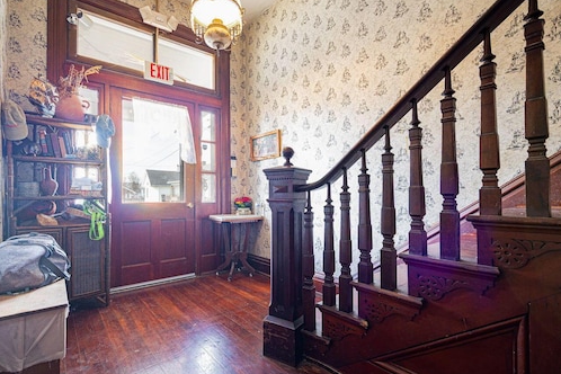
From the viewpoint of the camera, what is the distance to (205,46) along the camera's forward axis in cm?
397

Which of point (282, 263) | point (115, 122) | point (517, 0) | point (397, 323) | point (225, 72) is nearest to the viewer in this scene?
point (517, 0)

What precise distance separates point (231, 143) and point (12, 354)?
326 centimetres

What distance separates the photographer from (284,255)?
1.83m

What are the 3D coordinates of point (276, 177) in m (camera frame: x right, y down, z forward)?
(-0.03, -0.06, 1.87)

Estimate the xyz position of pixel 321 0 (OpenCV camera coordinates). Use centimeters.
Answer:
(45, -211, 323)

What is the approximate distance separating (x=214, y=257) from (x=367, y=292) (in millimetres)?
2838

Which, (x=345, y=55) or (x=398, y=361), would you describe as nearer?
(x=398, y=361)

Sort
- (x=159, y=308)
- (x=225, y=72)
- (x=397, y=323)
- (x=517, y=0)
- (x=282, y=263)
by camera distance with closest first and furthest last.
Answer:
(x=517, y=0), (x=397, y=323), (x=282, y=263), (x=159, y=308), (x=225, y=72)

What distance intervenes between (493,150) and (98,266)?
3129 mm

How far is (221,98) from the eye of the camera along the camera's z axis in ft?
13.4

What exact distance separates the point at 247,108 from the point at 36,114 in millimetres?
2537

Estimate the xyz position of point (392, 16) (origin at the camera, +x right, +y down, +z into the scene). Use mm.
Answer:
(1004, -1540, 2601)

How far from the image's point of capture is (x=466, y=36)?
116 centimetres

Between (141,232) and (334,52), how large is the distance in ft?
10.0

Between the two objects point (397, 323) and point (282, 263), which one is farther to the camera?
point (282, 263)

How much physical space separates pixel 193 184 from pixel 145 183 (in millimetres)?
594

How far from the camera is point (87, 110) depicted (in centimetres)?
296

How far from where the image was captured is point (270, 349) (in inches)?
71.7

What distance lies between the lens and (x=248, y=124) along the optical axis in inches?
166

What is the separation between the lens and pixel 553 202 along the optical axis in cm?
166

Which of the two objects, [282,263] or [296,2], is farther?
[296,2]

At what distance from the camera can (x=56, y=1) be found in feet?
9.51
